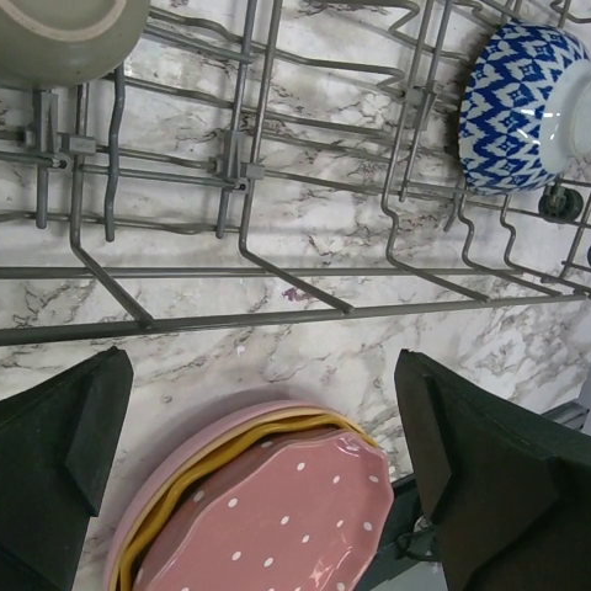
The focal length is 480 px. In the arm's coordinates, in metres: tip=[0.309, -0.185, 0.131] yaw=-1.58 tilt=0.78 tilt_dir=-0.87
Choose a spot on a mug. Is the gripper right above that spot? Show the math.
Mug: at (17, 43)
Where the gripper would land: (128, 266)
Offset right in the image ≈ -0.043 m
Offset up in the image ≈ 0.089 m
Image right, in the arm's axes = (cos(yaw), sin(yaw)) = (cos(-1.58), sin(-1.58)) = (-0.009, -1.000)
Image up, in the arm's axes = (-sin(yaw), cos(yaw)) = (1.000, -0.009)
Move = offset right × image right + offset up × image up = -0.043 × (-0.009, -1.000) + 0.089 × (1.000, -0.009) = (0.089, 0.042) m
New position = tip + move = (0.309, -0.185) + (0.089, 0.042) = (0.398, -0.143) m
Distance to move = √(0.089² + 0.042²) = 0.098 m
Lined up (within 0.02 m)? 0.098 ≥ 0.02, so no
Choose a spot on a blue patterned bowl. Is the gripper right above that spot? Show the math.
Blue patterned bowl: at (534, 107)
Where the gripper would land: (128, 266)
Offset right in the image ≈ 0.238 m
Offset up in the image ≈ 0.070 m
Image right, in the arm's axes = (cos(yaw), sin(yaw)) = (cos(-1.58), sin(-1.58)) = (-0.009, -1.000)
Image up, in the arm's axes = (-sin(yaw), cos(yaw)) = (1.000, -0.009)
Move = offset right × image right + offset up × image up = 0.238 × (-0.009, -1.000) + 0.070 × (1.000, -0.009) = (0.068, -0.239) m
New position = tip + move = (0.309, -0.185) + (0.068, -0.239) = (0.377, -0.424) m
Distance to move = √(0.068² + (-0.239)²) = 0.248 m
Lined up (within 0.02 m)? 0.248 ≥ 0.02, so no
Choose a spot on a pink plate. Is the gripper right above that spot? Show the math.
Pink plate: at (288, 517)
Where the gripper would land: (128, 266)
Offset right in the image ≈ 0.067 m
Offset up in the image ≈ -0.170 m
Image right, in the arm's axes = (cos(yaw), sin(yaw)) = (cos(-1.58), sin(-1.58)) = (-0.009, -1.000)
Image up, in the arm's axes = (-sin(yaw), cos(yaw)) = (1.000, -0.009)
Move = offset right × image right + offset up × image up = 0.067 × (-0.009, -1.000) + (-0.170) × (1.000, -0.009) = (-0.171, -0.065) m
New position = tip + move = (0.309, -0.185) + (-0.171, -0.065) = (0.138, -0.250) m
Distance to move = √((-0.171)² + (-0.065)²) = 0.183 m
Lined up (within 0.02 m)? 0.183 ≥ 0.02, so no
